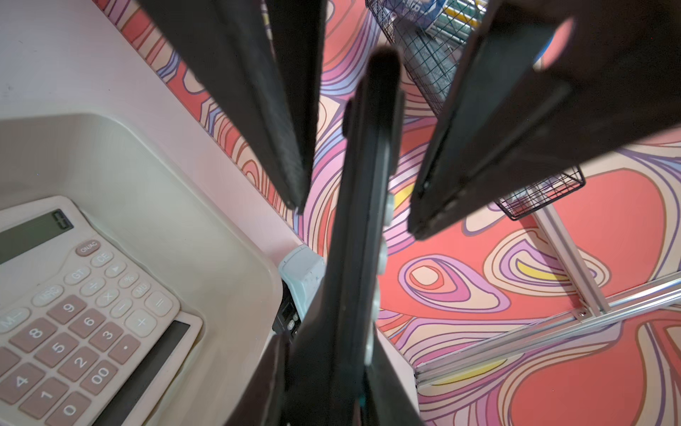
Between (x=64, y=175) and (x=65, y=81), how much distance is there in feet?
0.762

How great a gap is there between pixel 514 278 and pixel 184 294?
2.244ft

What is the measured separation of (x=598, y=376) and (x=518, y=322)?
156 mm

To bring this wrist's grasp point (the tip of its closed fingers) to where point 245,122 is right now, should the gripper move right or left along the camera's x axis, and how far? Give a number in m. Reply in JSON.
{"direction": "left", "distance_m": 0.022}

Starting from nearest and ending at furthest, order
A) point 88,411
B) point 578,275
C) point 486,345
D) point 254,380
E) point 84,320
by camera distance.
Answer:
1. point 254,380
2. point 88,411
3. point 84,320
4. point 578,275
5. point 486,345

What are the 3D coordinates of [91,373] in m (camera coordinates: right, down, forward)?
(-0.175, 0.111, 0.176)

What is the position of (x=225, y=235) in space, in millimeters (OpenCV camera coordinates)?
(-98, 21, 227)

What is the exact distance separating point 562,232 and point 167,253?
0.682 meters

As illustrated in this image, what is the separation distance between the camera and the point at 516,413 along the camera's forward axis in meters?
0.507

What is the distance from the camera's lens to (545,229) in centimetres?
49.2

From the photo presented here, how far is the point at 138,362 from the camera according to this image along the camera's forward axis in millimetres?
201

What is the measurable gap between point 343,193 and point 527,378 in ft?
2.416

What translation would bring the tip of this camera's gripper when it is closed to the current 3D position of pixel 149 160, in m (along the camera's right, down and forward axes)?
(-0.154, -0.092, 0.109)

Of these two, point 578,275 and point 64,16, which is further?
point 578,275

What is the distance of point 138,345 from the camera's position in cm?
20.6

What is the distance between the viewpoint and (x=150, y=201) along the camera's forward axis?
0.221m

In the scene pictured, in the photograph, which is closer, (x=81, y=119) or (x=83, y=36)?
(x=81, y=119)

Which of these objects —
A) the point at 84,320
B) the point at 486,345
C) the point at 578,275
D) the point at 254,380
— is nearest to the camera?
the point at 254,380

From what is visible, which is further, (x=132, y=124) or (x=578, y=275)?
(x=578, y=275)

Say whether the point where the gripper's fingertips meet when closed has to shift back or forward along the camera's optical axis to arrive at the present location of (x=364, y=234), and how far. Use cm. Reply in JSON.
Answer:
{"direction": "back", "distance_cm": 2.2}

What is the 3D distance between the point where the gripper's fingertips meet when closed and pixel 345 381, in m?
0.023

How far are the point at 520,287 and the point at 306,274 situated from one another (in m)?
0.542

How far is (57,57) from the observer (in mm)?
336

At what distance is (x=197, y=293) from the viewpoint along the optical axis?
25.6 cm

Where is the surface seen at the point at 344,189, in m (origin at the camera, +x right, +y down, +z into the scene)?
(0.005, -0.007, 0.075)

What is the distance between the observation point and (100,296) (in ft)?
0.667

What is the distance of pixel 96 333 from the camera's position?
0.621 ft
